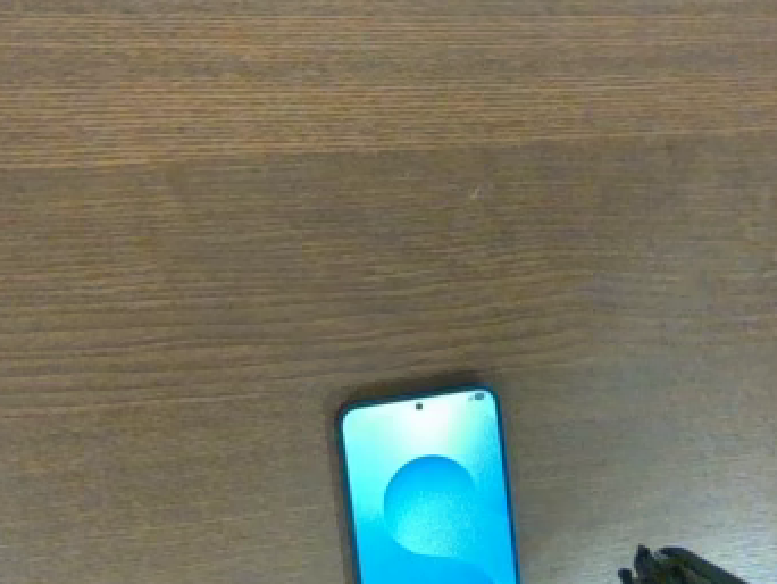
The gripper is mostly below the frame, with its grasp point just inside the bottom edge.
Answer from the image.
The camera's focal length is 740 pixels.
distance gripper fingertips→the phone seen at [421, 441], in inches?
Estimated at 9.4 in.
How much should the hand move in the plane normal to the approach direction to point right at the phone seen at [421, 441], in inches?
You'd move 2.1 in to the right and 4.8 in down.
